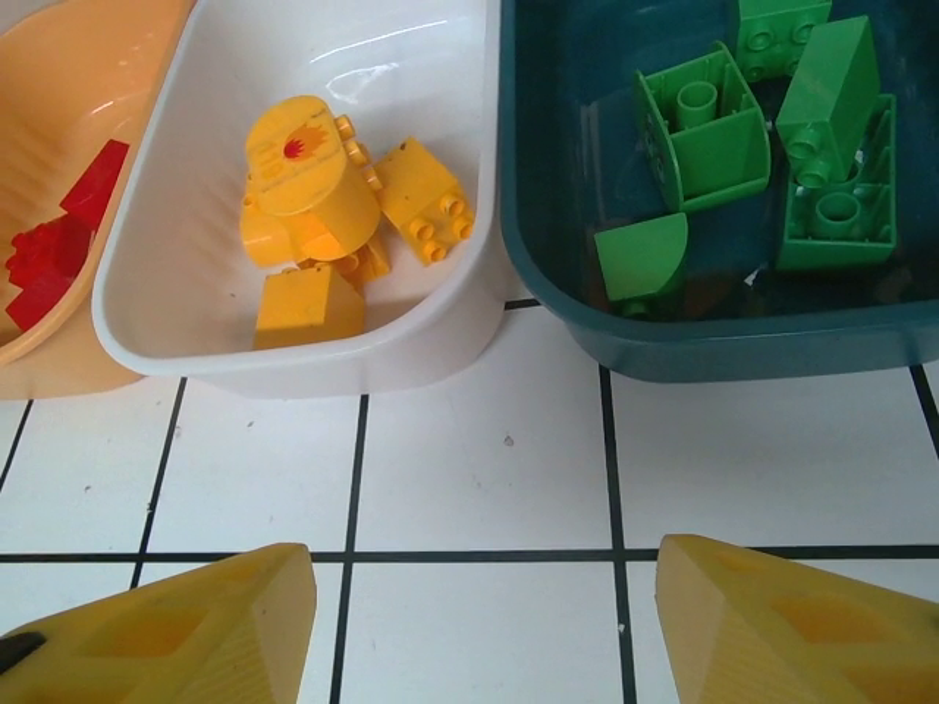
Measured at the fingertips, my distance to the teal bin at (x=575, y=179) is 199mm.
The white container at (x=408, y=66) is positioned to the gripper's left.
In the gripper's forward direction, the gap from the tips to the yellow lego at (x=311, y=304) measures 147mm.
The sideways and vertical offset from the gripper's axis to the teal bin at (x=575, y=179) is 44mm to the right and 30mm up.
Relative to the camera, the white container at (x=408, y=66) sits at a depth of 321mm.
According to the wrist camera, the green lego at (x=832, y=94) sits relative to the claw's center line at 66mm up.
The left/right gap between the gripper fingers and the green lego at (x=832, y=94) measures 108mm to the right.
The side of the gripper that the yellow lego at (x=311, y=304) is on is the left.
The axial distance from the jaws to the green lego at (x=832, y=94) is 125mm.
